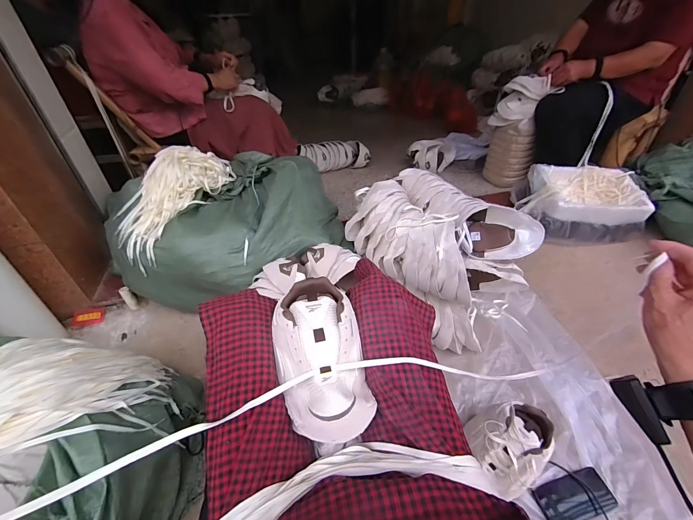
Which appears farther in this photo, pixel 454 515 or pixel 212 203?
pixel 212 203

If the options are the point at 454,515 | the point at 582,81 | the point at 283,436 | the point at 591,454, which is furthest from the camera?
the point at 582,81

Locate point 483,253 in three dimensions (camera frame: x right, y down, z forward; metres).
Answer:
(0.406, -0.019, 0.943)

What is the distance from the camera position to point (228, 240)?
0.834 metres

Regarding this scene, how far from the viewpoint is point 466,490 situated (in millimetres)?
322

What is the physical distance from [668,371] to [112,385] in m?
0.813

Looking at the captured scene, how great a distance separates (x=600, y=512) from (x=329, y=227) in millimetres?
926

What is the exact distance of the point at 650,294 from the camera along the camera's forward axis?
36.3 cm

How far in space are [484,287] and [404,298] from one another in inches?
24.47

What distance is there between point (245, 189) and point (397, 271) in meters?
0.538

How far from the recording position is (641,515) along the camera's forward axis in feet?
2.131

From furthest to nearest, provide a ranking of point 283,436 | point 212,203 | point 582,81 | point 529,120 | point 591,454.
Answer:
point 529,120, point 582,81, point 212,203, point 591,454, point 283,436

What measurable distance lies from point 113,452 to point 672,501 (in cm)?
107.0

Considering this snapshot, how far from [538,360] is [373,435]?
60.1cm

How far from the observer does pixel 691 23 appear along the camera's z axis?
3.439 feet

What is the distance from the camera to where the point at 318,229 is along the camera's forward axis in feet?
3.232

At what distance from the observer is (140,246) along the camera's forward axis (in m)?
0.837

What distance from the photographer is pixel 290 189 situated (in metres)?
0.966

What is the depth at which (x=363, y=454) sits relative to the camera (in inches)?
16.15

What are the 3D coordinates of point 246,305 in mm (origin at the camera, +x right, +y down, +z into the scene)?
(-156, 71, 497)

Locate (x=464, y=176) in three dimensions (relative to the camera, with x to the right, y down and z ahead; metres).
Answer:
(0.562, -0.401, 1.521)

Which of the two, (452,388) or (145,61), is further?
(145,61)
